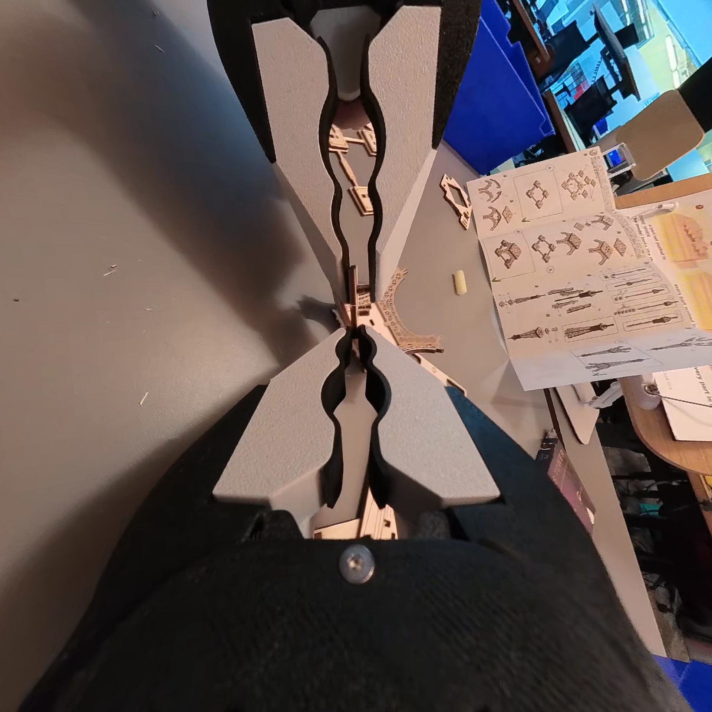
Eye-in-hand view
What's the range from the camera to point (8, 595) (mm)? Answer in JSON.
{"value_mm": 87}
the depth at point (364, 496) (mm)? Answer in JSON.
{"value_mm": 173}
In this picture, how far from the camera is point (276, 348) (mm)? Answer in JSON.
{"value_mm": 166}
